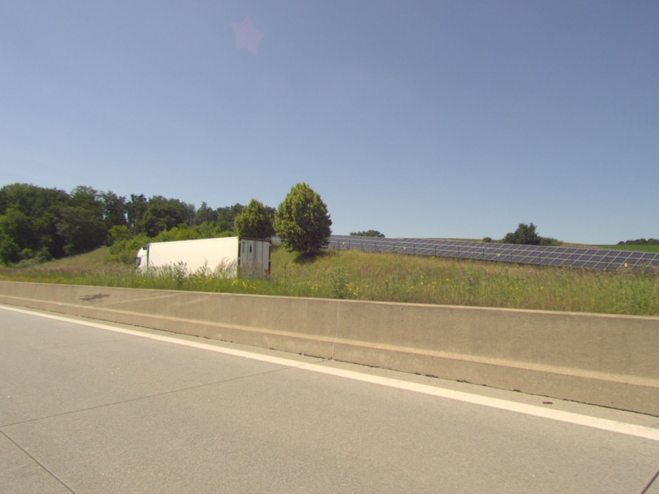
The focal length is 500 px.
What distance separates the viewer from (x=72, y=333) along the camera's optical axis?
1196 cm

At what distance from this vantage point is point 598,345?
5009mm

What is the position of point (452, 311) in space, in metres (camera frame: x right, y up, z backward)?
(1.62, -0.82, -6.40)

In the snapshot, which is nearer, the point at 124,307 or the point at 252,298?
the point at 252,298

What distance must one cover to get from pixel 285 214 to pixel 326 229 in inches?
183

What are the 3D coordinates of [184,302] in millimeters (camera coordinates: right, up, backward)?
(-3243, -1215, -11621)

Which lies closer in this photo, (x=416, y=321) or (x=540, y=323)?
(x=540, y=323)

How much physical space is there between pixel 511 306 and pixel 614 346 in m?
1.47

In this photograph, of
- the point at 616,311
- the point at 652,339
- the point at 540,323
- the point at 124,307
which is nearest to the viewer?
the point at 652,339

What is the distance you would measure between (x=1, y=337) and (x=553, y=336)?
11337mm

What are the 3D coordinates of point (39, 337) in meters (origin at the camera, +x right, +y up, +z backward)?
(-6.20, -1.91, -11.43)

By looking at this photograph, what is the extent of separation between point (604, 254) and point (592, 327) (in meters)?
48.7

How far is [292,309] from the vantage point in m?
8.77

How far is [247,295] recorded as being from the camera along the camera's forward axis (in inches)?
389

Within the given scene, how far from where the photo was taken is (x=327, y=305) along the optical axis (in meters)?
8.14

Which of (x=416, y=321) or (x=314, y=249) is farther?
(x=314, y=249)

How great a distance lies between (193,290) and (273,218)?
43.3m

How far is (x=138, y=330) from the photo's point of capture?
476 inches

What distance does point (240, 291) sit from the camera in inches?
430

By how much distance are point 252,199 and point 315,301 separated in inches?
2238

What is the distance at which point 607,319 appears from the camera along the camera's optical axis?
16.3ft

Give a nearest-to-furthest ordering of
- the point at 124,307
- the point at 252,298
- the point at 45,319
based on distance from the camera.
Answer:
the point at 252,298, the point at 124,307, the point at 45,319

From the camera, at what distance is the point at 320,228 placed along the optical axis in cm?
5237
